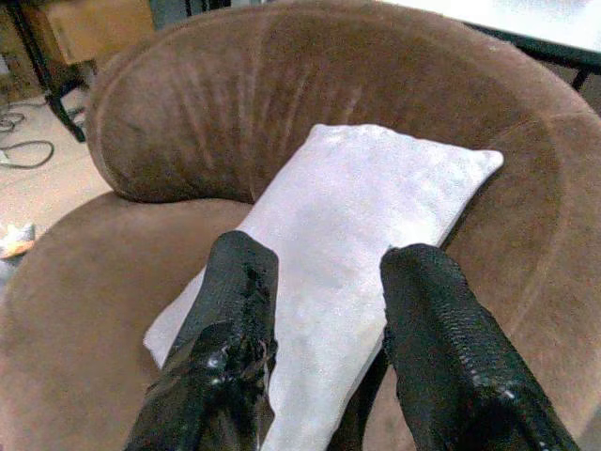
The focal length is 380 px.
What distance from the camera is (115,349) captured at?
0.50 m

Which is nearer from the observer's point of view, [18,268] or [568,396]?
[568,396]

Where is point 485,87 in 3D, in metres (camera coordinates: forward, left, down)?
(0.464, -0.224, -0.165)

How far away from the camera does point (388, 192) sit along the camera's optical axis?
396 millimetres

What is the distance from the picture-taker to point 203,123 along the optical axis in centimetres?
70.0

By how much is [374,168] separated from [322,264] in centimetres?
12.0

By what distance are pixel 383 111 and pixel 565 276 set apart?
1.070 ft

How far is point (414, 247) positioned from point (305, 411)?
0.967ft

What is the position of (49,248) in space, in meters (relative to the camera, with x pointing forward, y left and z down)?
(0.653, 0.434, 0.044)

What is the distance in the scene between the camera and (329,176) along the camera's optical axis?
43.2 cm

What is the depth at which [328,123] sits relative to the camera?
0.61 metres

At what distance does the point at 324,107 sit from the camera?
60.7 centimetres

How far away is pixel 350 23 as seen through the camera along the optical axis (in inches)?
23.33

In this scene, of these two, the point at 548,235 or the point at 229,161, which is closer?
the point at 548,235

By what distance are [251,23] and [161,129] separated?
246mm

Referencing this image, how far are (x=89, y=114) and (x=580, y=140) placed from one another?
73.4 cm

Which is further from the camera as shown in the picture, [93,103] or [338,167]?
[93,103]

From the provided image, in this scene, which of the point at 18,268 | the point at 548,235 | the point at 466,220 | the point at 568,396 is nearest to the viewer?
the point at 568,396

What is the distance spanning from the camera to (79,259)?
61.6 centimetres

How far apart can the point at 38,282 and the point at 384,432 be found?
548mm

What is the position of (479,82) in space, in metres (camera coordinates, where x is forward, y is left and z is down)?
(0.471, -0.220, -0.174)

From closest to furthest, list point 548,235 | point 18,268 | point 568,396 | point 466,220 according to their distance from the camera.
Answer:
point 568,396
point 548,235
point 466,220
point 18,268

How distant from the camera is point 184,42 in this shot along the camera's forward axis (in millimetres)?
665
